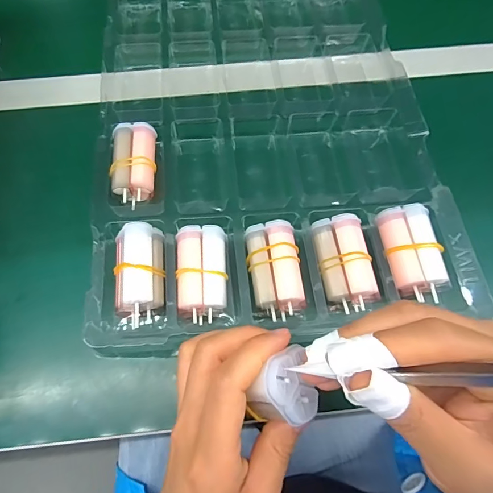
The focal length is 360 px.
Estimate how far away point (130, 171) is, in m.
0.292
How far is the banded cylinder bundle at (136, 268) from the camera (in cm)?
26.7
